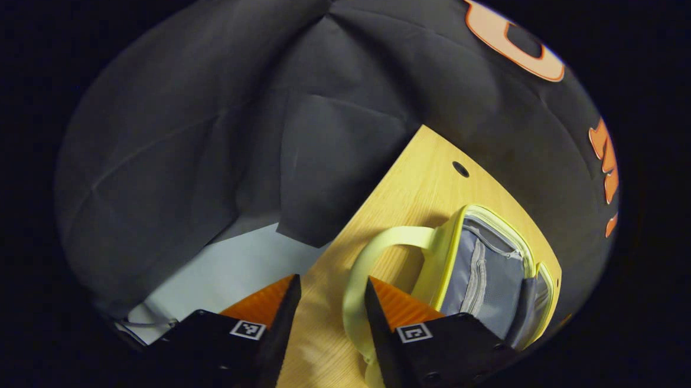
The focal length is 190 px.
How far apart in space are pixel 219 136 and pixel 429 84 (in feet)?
1.841

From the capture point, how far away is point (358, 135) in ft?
1.804

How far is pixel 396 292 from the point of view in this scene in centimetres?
10.9

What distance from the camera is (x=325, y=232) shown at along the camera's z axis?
2.973 ft

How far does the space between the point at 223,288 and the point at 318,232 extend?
0.581 metres

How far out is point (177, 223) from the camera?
1.378 feet

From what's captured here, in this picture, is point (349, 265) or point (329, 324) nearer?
point (329, 324)

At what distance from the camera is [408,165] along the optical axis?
0.321 metres

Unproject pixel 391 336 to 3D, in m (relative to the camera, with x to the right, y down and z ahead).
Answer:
(0.023, 0.076, 0.063)

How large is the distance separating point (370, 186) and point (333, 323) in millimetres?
590

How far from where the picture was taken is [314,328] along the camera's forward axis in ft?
0.361

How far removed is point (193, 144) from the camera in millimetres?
320

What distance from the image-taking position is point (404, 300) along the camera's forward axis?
0.321 feet

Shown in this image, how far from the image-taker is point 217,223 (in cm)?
61.4

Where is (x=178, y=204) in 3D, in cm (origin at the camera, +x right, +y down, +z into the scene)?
(-47.9, 3.2, 38.7)

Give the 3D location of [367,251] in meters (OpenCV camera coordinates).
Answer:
(0.018, 0.052, 0.144)

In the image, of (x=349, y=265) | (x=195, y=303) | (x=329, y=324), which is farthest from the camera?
(x=195, y=303)

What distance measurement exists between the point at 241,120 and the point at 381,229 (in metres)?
0.446

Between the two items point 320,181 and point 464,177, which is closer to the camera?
point 464,177

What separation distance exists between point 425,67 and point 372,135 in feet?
0.943

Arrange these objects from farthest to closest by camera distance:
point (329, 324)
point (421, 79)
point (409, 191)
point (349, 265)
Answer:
point (421, 79)
point (409, 191)
point (349, 265)
point (329, 324)

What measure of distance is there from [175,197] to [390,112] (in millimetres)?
668

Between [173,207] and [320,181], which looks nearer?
[173,207]
